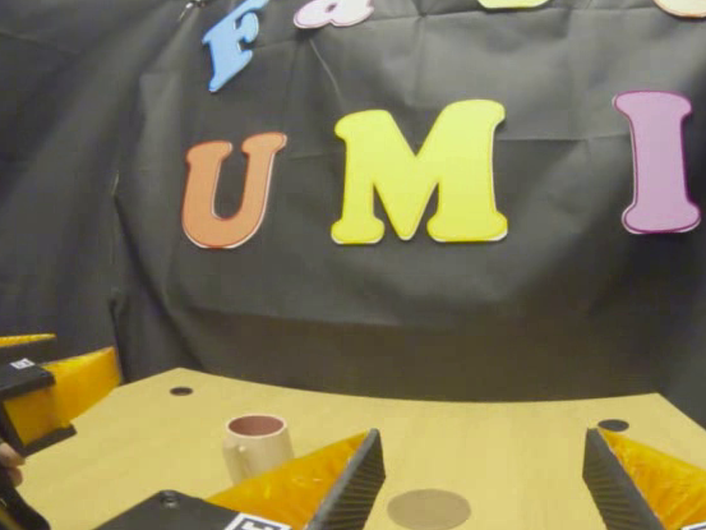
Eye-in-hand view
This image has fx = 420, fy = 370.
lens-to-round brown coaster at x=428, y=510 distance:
392 millimetres
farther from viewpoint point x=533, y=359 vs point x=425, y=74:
point x=425, y=74
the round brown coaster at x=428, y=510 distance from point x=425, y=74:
896 millimetres
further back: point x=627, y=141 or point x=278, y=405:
point x=278, y=405
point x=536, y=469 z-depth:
447 millimetres
